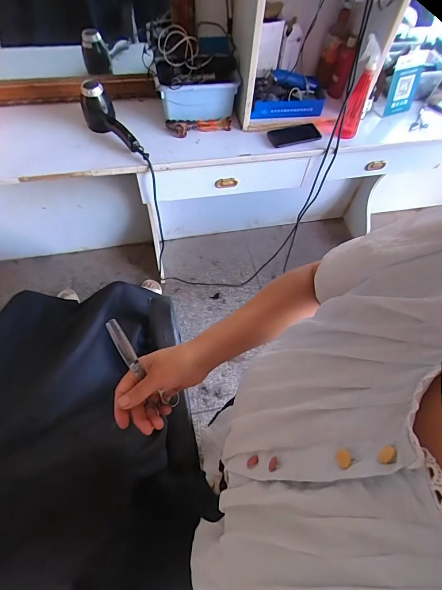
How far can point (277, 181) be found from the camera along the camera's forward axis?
1066 mm

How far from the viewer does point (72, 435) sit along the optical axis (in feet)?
1.472

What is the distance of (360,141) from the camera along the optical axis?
105.5 cm

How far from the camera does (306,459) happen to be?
0.739 ft

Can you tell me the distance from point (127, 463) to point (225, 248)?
1360 millimetres

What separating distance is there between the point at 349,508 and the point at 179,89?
3.252 ft

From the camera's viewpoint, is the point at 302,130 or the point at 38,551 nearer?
the point at 38,551

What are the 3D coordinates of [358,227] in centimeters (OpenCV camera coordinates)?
(78.6, -38.7, 185.3)

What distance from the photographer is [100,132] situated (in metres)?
0.964

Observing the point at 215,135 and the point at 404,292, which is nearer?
the point at 404,292

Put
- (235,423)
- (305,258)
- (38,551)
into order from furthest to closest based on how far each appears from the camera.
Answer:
1. (305,258)
2. (38,551)
3. (235,423)

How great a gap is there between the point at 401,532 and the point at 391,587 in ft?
0.079

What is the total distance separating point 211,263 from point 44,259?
839 mm

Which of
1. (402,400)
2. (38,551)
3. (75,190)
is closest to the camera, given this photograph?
(402,400)

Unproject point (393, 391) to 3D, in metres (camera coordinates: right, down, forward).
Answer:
(0.109, 0.061, 0.206)

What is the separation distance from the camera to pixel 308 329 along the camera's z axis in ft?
0.981

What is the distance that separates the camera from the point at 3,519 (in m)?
0.337

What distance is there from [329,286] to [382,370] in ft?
0.561

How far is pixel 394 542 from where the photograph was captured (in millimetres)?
164

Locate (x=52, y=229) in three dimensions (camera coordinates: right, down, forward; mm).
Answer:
(-776, -303, 1498)

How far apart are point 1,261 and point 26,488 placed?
59.89 inches

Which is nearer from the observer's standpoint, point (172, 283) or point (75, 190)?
point (75, 190)

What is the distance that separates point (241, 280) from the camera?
5.285ft
